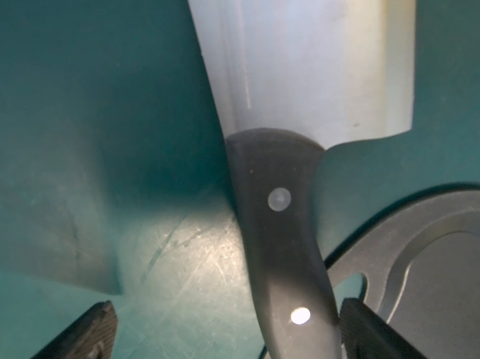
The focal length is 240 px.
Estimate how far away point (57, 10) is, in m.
0.068
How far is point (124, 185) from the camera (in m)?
0.087
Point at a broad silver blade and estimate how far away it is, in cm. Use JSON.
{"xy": [304, 11], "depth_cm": 7.3}
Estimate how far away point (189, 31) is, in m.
0.073
